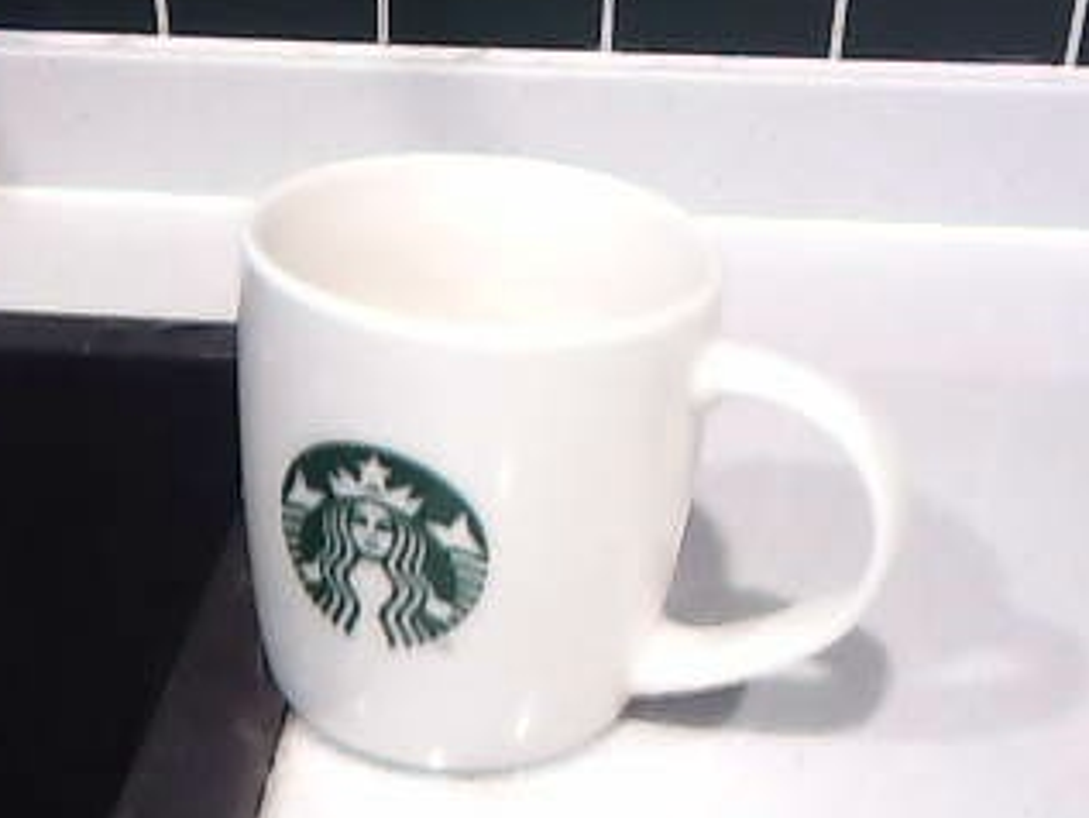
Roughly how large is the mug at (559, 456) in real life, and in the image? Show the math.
Actual size ≈ 11.1 cm
Endpoints: (246, 472), (884, 440)
Size in pixels = sqrt((884 - 246)^2 + (472 - 440)^2) = 639 px
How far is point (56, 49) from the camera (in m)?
0.542
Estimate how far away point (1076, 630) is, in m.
0.333
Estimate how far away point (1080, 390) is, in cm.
43.5
